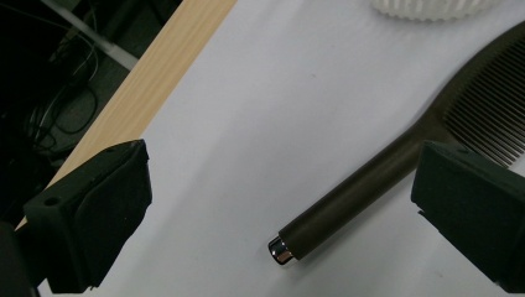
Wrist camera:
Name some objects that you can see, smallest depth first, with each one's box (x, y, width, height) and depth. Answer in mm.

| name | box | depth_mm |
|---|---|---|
| dark brown comb | [269, 22, 256, 242] | 144 |
| black cable | [53, 85, 46, 50] | 1331 |

